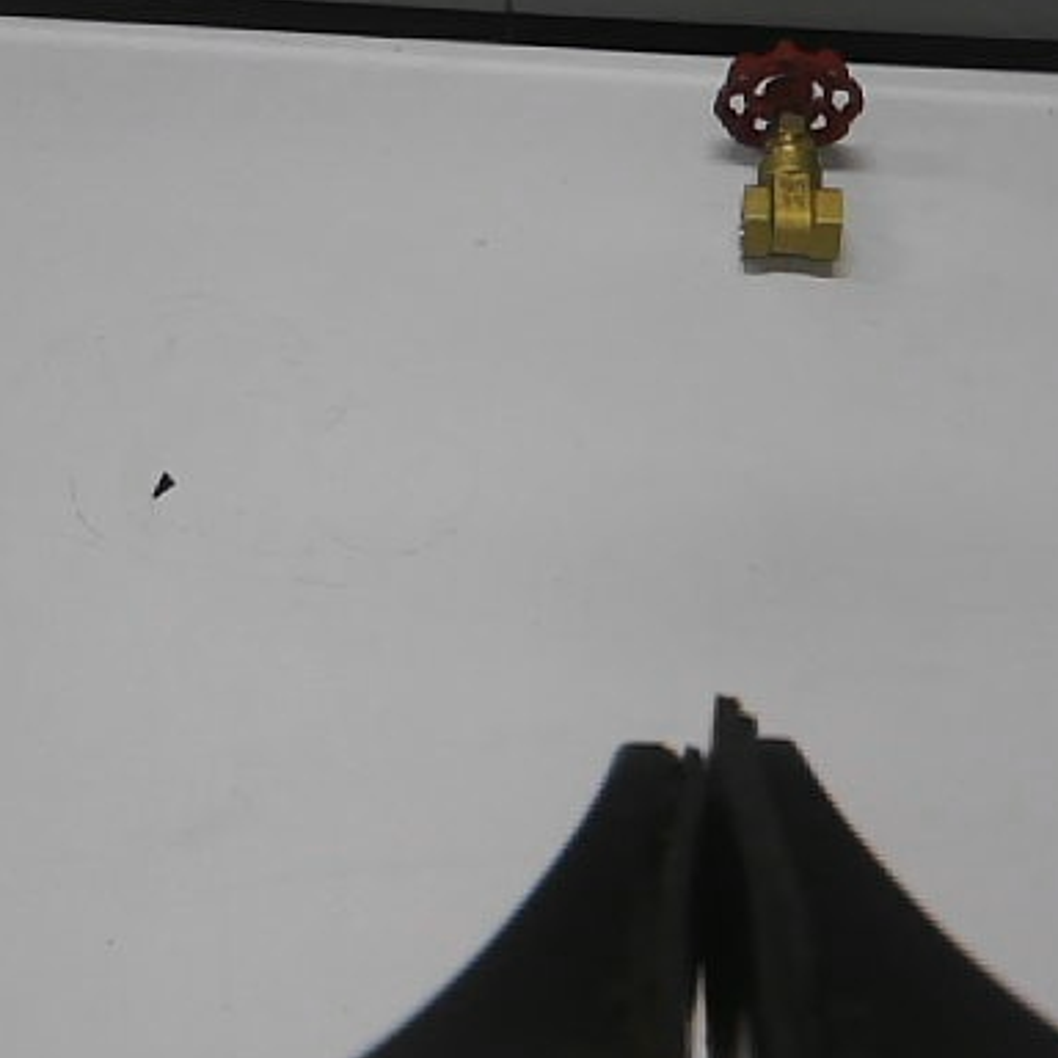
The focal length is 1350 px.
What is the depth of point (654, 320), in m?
0.450
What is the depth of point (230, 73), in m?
0.516
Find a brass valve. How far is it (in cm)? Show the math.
Location: (789, 100)
Edge pixels: (781, 253), (790, 41)
Size in pixels = √((790 - 781)² + (253 - 41)²) = 212 px
True size ≈ 7.3 cm
Depth = focal length × true size / size in pixels = 1350 × 7.3 / 212 = 46.5 cm
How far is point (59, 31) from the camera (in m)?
0.524
